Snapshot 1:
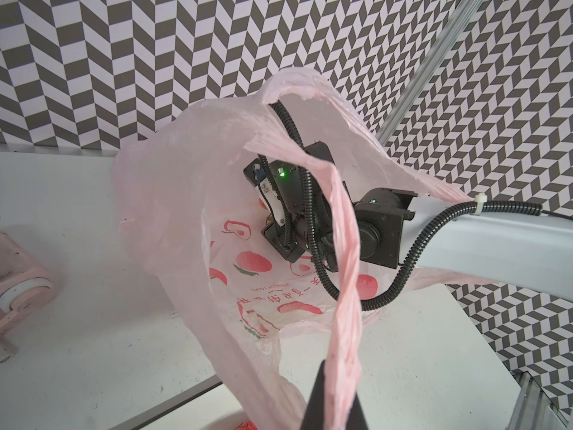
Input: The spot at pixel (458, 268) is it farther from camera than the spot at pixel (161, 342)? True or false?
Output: false
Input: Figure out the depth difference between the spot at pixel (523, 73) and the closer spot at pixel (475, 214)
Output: 29.3 cm
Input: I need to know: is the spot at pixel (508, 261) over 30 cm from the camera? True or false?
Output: false
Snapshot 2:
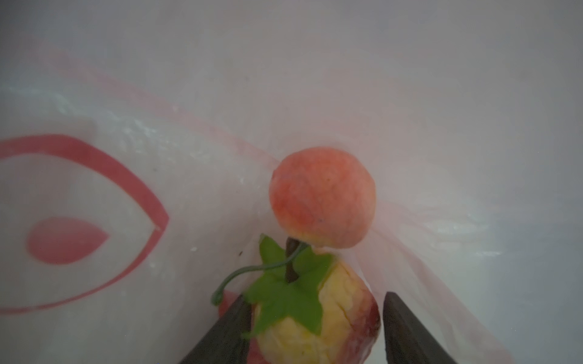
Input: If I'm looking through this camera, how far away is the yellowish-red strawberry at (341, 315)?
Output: 7.6 cm
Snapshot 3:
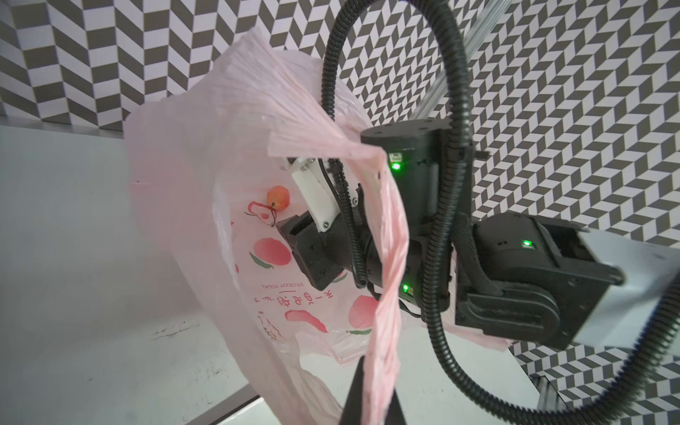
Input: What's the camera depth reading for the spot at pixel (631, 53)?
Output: 43.9 cm
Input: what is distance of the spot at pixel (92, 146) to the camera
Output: 31.6 cm
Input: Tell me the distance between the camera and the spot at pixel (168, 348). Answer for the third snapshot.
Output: 24.1 cm
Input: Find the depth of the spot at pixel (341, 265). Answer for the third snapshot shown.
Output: 23.7 cm
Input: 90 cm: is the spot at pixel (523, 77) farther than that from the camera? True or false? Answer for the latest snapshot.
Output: false
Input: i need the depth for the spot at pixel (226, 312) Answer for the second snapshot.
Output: 7.5 cm
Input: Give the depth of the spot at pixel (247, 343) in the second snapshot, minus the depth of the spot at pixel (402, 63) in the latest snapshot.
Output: -46.7 cm
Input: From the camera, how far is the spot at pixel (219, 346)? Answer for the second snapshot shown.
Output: 6.3 cm
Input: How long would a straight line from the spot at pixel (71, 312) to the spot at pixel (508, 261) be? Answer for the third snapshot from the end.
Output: 43.6 cm
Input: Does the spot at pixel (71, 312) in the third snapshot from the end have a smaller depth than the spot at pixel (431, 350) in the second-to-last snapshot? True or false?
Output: false
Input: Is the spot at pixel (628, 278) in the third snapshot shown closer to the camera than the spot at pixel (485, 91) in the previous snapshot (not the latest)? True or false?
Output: true
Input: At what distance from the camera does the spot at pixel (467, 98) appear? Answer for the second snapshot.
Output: 17.9 cm
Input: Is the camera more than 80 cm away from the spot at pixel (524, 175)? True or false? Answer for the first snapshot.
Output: false
